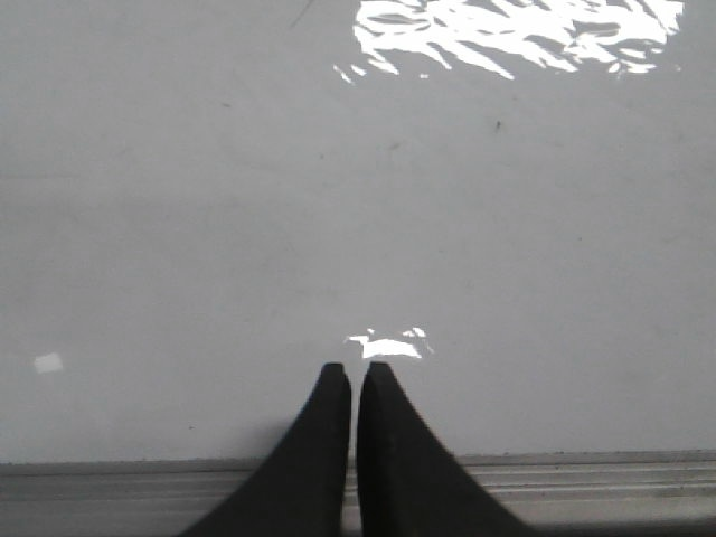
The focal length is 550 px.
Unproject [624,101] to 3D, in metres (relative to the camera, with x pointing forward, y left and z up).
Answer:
(0.167, -0.080, 0.044)

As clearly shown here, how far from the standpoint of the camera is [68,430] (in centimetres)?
14.9

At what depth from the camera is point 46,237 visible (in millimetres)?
152

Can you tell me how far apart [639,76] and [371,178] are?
87 millimetres

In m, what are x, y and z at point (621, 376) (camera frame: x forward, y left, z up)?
(0.161, -0.076, -0.038)

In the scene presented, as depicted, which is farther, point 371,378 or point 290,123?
point 290,123

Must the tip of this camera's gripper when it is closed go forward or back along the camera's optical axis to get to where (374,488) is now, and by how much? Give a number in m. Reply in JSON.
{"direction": "back", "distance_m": 0.034}

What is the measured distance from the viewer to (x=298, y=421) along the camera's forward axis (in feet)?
0.29

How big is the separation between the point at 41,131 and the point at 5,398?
0.07 metres

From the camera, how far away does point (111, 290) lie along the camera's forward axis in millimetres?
152

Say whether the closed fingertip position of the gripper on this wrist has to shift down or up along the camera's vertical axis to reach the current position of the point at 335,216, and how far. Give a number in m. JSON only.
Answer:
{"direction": "up", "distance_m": 0.042}

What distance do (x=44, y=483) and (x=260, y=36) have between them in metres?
0.14

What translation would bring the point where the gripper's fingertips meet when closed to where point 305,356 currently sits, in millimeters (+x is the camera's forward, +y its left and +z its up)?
(39, 14, 2)

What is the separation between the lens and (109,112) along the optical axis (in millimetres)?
155

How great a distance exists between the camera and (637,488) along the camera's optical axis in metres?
0.16

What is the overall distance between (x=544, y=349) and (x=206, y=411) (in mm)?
97

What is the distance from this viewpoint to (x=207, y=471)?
0.494 feet

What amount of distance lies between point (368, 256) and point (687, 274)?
0.311 feet

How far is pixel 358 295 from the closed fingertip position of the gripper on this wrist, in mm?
45

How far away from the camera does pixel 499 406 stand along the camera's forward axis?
0.518 feet

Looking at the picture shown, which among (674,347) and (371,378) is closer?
(371,378)

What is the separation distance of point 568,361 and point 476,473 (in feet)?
0.14

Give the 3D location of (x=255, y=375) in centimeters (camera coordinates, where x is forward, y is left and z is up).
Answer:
(15.3, 2.9, -3.6)

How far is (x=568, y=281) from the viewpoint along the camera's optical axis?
0.532 feet
